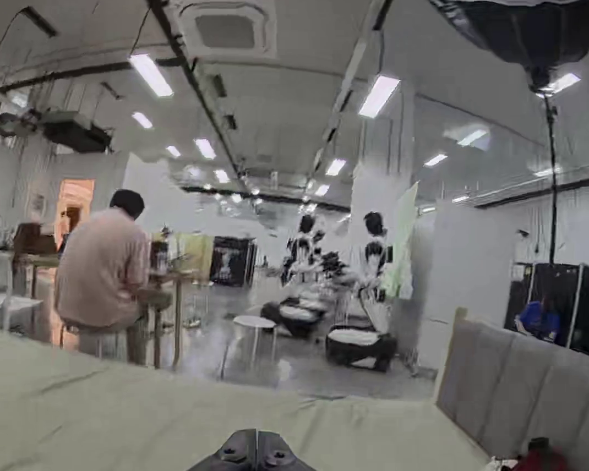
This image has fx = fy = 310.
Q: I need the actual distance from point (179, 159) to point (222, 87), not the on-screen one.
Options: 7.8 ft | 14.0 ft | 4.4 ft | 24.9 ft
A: 7.8 ft
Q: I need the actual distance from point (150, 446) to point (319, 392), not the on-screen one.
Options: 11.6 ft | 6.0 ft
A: 6.0 ft
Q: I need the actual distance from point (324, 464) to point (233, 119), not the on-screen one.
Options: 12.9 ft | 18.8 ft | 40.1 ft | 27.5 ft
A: 27.5 ft
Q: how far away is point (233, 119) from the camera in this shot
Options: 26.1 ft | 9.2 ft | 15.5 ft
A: 26.1 ft
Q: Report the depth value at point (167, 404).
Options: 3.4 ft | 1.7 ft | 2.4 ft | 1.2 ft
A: 2.4 ft
